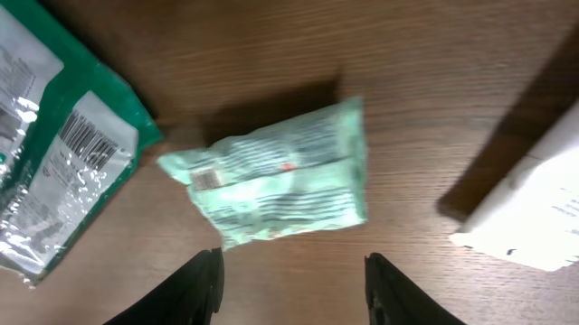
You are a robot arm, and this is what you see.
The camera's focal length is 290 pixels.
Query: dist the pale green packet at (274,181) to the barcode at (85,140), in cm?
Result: Around 14.3 cm.
